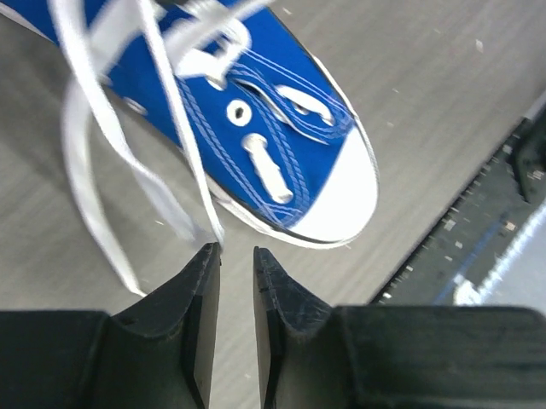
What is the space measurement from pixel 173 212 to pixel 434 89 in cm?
22.0

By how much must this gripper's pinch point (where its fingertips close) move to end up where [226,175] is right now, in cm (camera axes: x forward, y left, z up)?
(1.3, 0.4, 3.2)

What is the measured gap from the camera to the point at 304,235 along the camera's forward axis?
200 millimetres

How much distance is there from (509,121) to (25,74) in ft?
1.259

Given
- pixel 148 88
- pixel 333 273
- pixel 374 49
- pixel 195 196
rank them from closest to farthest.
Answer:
1. pixel 148 88
2. pixel 195 196
3. pixel 374 49
4. pixel 333 273

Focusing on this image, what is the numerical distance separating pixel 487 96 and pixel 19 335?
375 mm

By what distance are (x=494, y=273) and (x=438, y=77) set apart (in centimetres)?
22.7

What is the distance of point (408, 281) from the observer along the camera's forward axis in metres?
0.325

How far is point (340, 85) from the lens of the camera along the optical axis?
23.9 cm

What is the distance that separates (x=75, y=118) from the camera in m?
0.158

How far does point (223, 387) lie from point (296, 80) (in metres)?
0.198

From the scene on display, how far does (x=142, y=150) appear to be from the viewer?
17.9cm

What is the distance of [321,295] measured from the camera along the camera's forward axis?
0.273 meters

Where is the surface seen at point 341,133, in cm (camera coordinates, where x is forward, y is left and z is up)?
(19.7, -3.5, 3.7)

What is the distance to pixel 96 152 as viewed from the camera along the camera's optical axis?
0.550 feet

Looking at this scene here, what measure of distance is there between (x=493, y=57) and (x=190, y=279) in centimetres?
33.3

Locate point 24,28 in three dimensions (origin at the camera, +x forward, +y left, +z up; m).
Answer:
(0.142, 0.102, 0.072)

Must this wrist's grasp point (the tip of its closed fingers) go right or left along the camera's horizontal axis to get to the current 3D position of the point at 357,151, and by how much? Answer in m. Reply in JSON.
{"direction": "right", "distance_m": 0.062}

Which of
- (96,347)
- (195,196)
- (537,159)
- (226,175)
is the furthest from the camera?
(537,159)

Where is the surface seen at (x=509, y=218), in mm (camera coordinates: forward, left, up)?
(393, -238, -14)

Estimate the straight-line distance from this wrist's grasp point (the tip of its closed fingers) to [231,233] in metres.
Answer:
0.071

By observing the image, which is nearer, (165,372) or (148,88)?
(165,372)

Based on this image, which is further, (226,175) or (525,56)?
(525,56)

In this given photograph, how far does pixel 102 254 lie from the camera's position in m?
0.180

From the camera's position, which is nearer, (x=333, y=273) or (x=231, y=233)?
(x=231, y=233)

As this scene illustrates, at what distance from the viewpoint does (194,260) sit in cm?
11.9

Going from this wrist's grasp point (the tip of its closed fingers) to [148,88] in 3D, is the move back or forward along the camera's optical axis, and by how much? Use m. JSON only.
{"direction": "back", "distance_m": 0.019}
